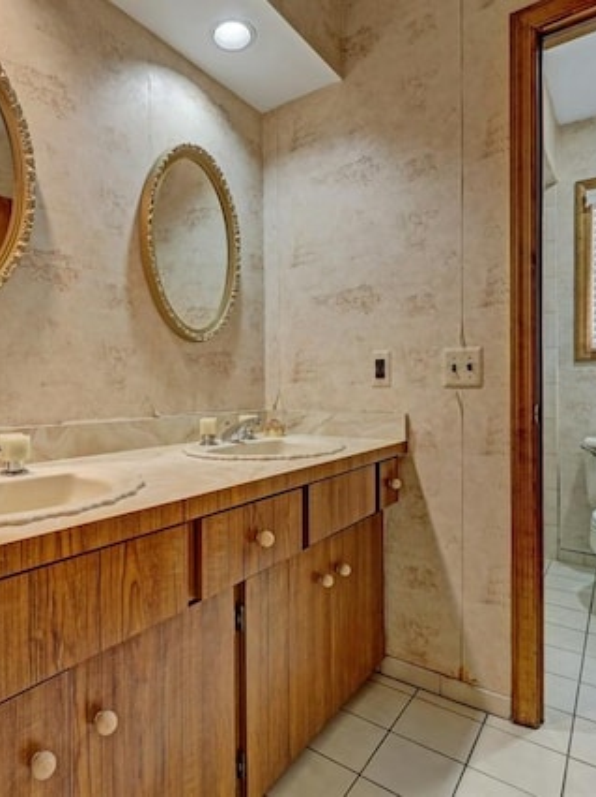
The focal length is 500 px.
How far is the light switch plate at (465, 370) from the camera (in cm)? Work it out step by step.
Edge pixels: (462, 346), (462, 388)
Physical size ~ 13.5 cm
Apparent size = 388 - 346 = 42 px
Depth = focal length * physical size / apparent size = 500 * 13.5 / 42 = 160.7 cm
